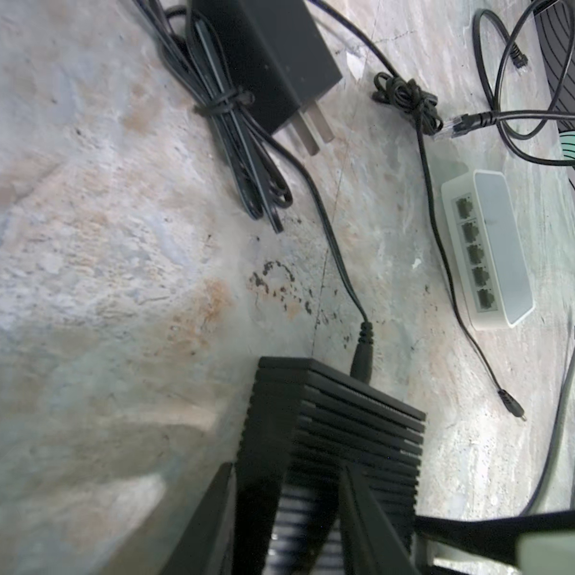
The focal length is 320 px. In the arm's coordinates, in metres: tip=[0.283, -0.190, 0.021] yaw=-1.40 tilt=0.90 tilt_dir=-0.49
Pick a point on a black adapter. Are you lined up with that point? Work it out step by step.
Black adapter: at (280, 63)
Spot straight below the gripper: (282, 482)
Gap right in the picture ~ -0.005 m
Gap up in the picture ~ 0.128 m
Picture right, in the arm's axes = (cos(yaw), sin(yaw)) = (cos(-1.40), sin(-1.40)) = (0.170, -0.985)
Picture up, in the arm's axes = (-sin(yaw), cos(yaw)) = (0.985, 0.170)
Move = gap right * picture right + gap up * picture up = -0.005 * (0.170, -0.985) + 0.128 * (0.985, 0.170) = (0.125, 0.027) m
New position = tip + move = (0.283, -0.190) + (0.125, 0.027) = (0.408, -0.163) m
Distance to move = sqrt(0.125**2 + 0.027**2) = 0.128 m
Lined up (within 0.02 m)? 0.128 >= 0.02, so no
